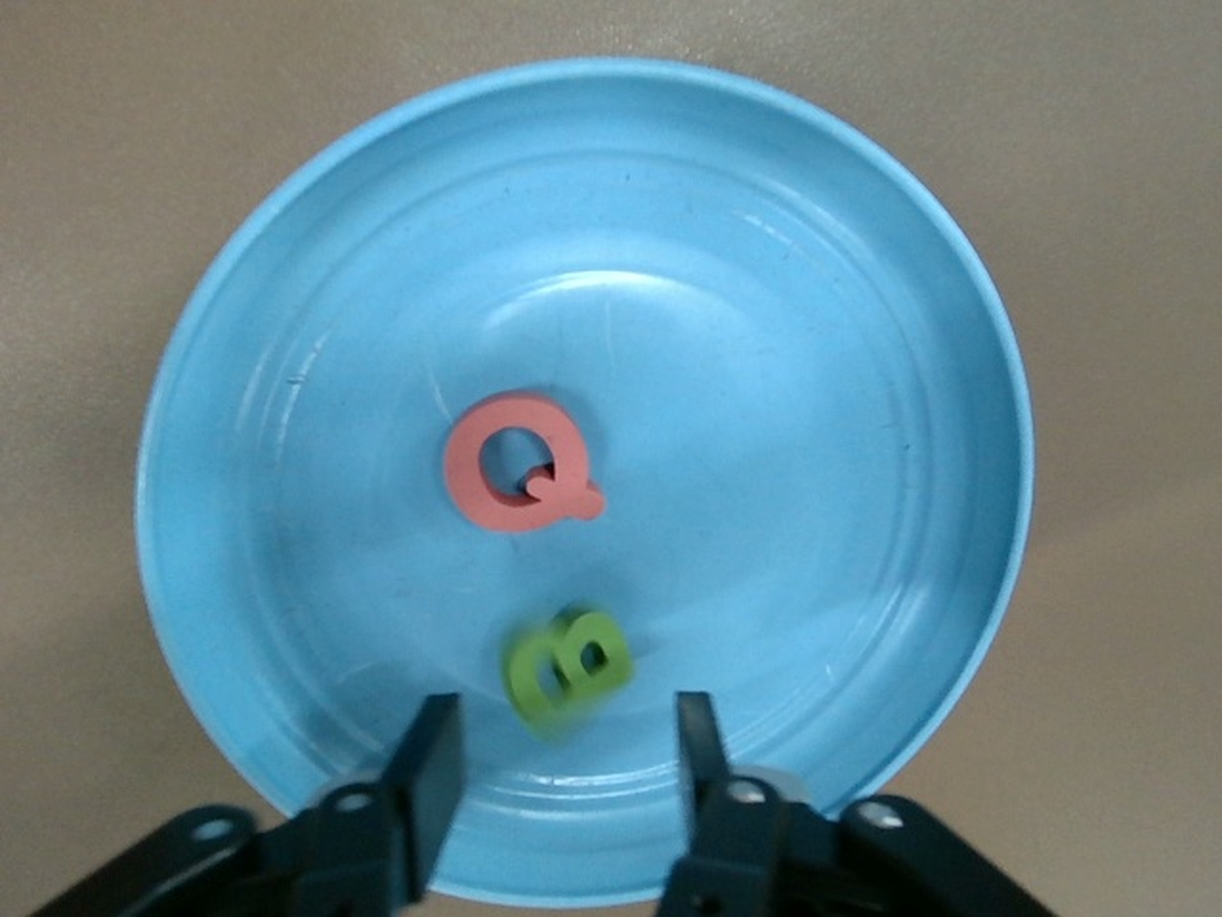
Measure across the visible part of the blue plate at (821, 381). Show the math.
Real span: about 19.1 cm
Opposite edges: (175, 673), (990, 278)
Span in the image = sqrt((990 - 175)^2 + (673 - 278)^2) = 906 px
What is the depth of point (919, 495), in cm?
18.5
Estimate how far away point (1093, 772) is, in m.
0.233
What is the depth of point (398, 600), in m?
0.179
